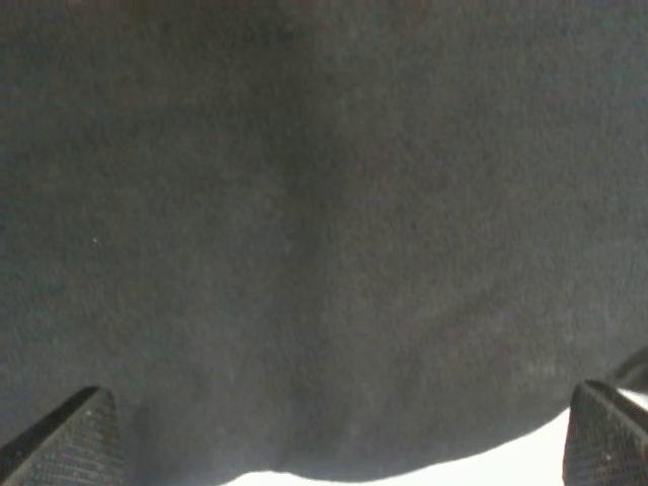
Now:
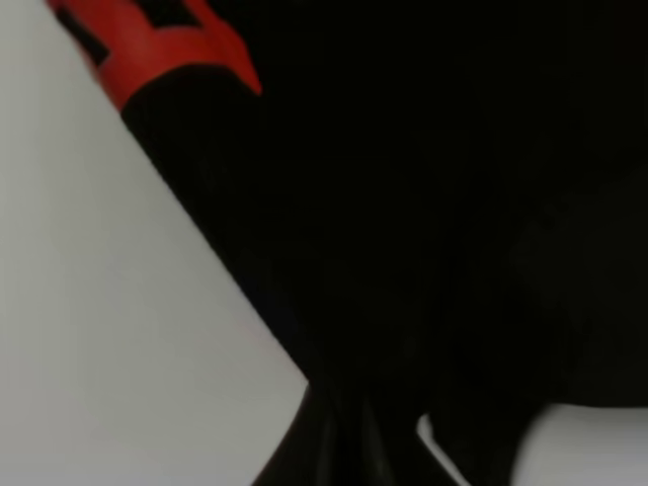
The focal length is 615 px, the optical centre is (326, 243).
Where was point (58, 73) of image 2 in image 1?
out of view
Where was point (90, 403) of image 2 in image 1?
out of view
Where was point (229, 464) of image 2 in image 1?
out of view
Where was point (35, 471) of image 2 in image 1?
out of view
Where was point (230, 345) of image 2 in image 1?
out of view
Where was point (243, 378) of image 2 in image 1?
out of view
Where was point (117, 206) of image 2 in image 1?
out of view
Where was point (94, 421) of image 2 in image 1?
out of view
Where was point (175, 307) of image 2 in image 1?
out of view
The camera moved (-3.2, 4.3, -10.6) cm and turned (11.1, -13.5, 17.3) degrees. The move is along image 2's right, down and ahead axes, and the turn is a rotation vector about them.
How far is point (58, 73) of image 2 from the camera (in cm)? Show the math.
Same point in image 1: out of view, so can't triangulate
Depth by eye ≈ 22.1 cm
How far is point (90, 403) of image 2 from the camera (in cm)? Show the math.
Same point in image 1: out of view, so can't triangulate
Depth by eye ≈ 26.5 cm
